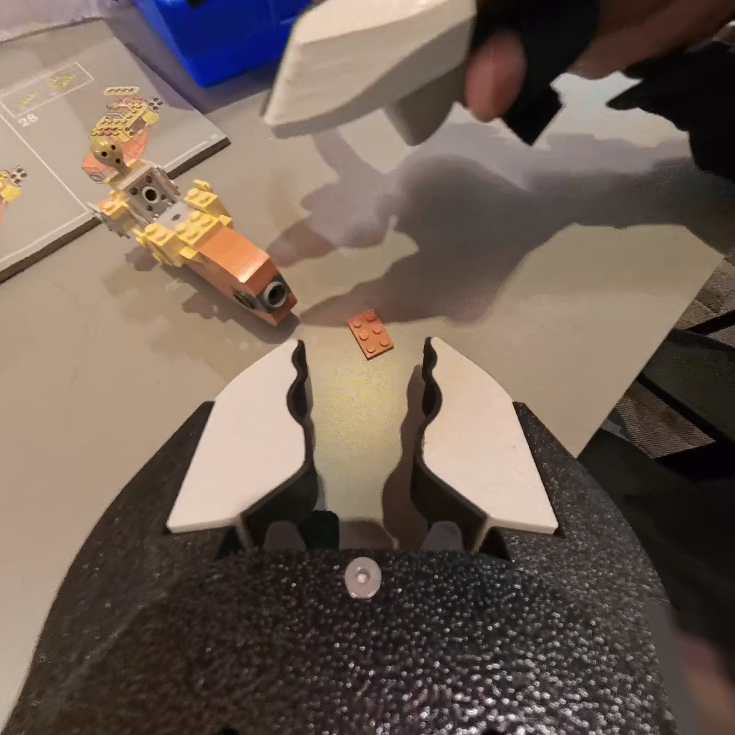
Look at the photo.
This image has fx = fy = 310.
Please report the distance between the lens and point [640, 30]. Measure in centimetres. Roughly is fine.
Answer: 11 cm
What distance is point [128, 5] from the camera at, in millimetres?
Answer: 237 mm
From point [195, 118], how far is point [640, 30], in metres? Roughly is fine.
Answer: 0.23 m
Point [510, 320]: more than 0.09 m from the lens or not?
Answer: yep
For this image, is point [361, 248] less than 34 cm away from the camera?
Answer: yep
